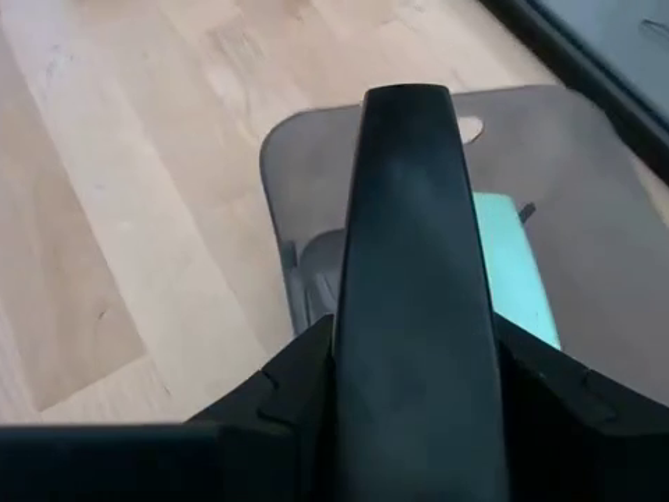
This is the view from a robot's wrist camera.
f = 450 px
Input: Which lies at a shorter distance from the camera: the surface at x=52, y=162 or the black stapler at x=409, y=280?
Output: The black stapler at x=409, y=280
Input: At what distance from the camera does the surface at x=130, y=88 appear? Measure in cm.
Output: Approximately 28.1 centimetres
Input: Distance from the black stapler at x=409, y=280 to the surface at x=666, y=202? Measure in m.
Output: Approximately 0.252 metres
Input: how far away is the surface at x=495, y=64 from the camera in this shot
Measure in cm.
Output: Approximately 29.9 centimetres
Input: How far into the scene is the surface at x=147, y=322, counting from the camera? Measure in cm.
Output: Approximately 21.6 centimetres
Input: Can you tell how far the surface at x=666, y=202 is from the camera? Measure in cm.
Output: Approximately 25.3 centimetres
